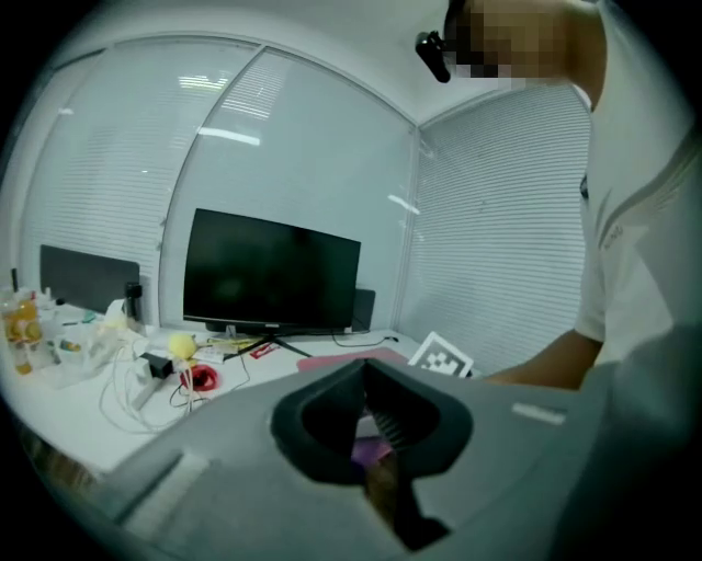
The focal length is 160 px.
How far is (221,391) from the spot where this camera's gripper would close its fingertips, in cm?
47.9

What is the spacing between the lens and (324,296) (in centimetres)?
66.6

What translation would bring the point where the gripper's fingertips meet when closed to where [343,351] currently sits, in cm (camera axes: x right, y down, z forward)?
(-6.7, 27.6, 60.7)

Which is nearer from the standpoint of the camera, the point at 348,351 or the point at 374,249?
the point at 348,351

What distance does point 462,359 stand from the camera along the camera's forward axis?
0.549ft

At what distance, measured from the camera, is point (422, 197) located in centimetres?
106.7

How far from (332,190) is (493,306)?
3.279ft

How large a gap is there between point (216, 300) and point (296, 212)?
520 millimetres

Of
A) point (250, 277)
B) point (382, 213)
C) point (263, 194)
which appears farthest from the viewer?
point (382, 213)

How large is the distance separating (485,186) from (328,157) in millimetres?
880

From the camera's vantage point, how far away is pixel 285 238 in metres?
0.575

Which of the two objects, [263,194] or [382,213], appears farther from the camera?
[382,213]

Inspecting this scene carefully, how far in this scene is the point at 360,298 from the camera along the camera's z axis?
0.930 metres

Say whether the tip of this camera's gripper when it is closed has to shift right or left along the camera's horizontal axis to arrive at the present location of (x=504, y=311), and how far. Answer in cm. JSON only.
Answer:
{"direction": "right", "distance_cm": 66.6}

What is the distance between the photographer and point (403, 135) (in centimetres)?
103.5

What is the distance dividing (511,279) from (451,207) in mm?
545

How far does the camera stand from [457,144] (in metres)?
0.829

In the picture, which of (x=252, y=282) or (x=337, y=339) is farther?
(x=337, y=339)

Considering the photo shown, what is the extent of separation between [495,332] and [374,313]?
0.696 m

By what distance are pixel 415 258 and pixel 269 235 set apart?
0.891 m

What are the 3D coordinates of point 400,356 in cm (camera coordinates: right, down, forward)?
(21.2, 37.4, 73.9)

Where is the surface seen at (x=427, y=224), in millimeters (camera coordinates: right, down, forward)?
(468, -368, 1023)

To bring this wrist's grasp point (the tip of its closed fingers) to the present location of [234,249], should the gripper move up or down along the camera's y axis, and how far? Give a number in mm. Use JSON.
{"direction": "up", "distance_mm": 157}

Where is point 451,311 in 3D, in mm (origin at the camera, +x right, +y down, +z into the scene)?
(518, 179, 829)

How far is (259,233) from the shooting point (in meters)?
0.528

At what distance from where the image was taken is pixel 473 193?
0.766m

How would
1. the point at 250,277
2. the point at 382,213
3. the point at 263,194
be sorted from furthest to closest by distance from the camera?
the point at 382,213 → the point at 263,194 → the point at 250,277
